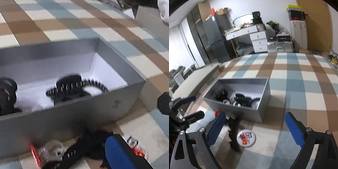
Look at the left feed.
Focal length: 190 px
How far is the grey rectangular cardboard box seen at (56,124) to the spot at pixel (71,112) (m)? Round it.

0.02

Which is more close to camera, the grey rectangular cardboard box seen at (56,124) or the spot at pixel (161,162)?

grey rectangular cardboard box seen at (56,124)

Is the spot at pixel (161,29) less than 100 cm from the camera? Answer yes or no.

Yes

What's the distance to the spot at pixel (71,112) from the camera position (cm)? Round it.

16

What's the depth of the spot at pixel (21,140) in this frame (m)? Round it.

0.15

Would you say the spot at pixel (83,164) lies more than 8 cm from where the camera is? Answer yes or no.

Yes

